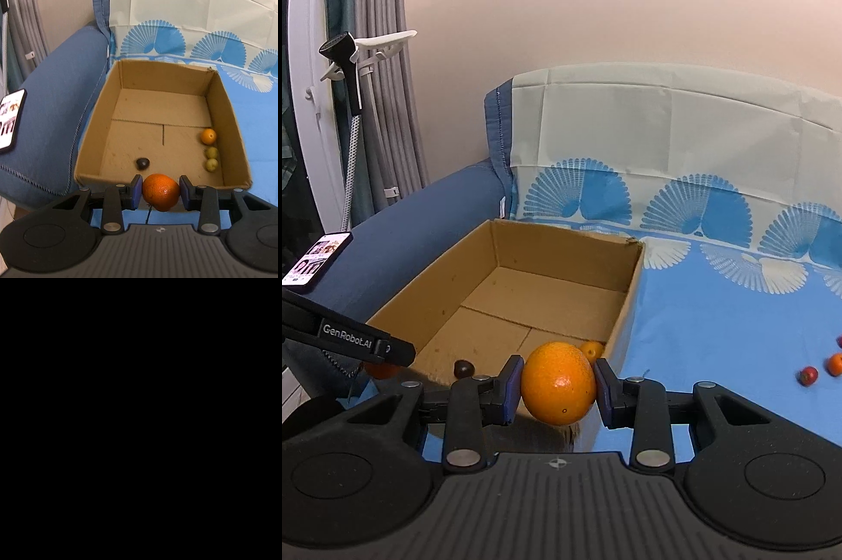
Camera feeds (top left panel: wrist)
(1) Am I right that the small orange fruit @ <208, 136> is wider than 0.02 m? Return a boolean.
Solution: true
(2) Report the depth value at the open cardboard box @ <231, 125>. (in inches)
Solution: 12.9 in
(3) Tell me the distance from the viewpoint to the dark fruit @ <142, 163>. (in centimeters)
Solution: 33.1 cm
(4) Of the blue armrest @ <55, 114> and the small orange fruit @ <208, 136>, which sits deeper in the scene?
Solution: the small orange fruit
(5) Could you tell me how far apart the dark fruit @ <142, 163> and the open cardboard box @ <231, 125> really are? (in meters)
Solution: 0.200 m
